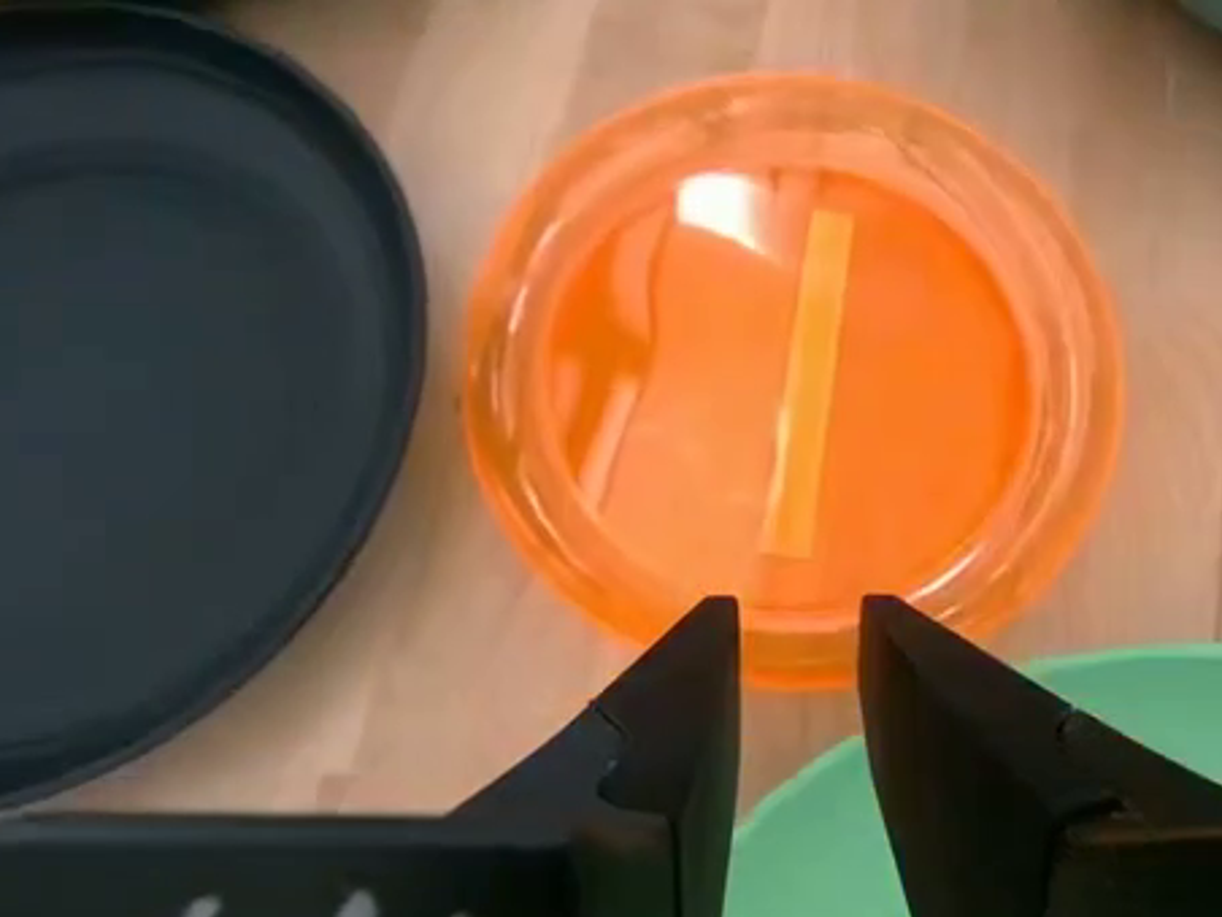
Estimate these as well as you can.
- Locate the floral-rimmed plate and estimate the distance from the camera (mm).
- This photo doesn't show any floral-rimmed plate.
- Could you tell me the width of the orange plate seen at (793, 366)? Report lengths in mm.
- 158 mm
